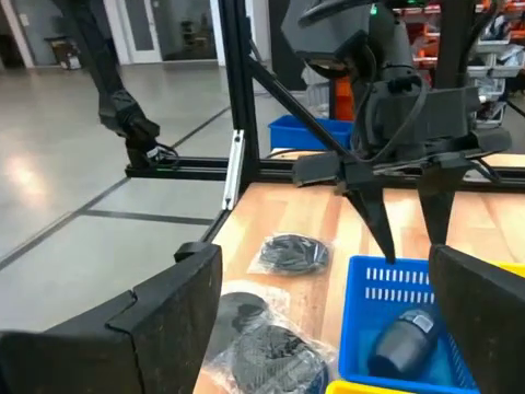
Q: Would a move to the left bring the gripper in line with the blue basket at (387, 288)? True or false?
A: false
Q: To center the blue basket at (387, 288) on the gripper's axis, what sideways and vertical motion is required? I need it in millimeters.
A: Move the gripper 98 millimeters to the right and 177 millimeters down.
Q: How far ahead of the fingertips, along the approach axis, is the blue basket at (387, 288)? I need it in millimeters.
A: About 240 millimeters along the axis.
